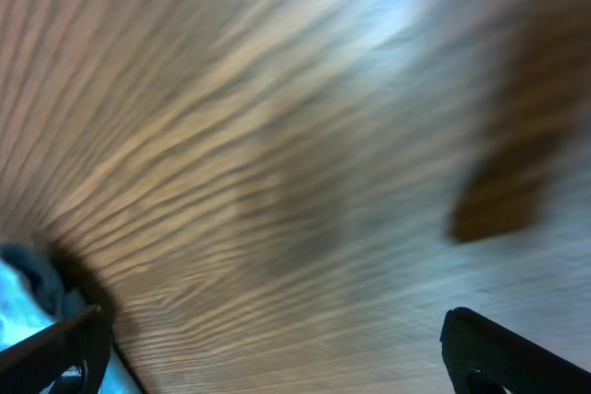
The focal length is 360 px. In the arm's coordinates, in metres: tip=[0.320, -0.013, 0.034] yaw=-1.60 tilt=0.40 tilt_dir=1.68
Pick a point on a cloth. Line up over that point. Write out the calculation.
Cloth: pixel (22, 301)
Going straight down, the gripper lands at: (323, 238)
Error right in the picture ≈ -0.152 m
Error up in the picture ≈ -0.061 m
Picture right, in the arm's axes = (cos(yaw), sin(yaw)) = (cos(-1.60), sin(-1.60)) = (-0.029, -1.000)
Picture up, in the arm's axes = (-sin(yaw), cos(yaw)) = (1.000, -0.029)
Move = error right · picture right + error up · picture up = -0.152 · (-0.029, -1.000) + (-0.061) · (1.000, -0.029) = (-0.057, 0.154) m
New position = tip + move = (0.320, -0.013) + (-0.057, 0.154) = (0.263, 0.141) m
Distance to move = √((-0.057)² + 0.154²) = 0.164 m
Lined up already (within 0.02 m)? 0.164 ≥ 0.02, so no
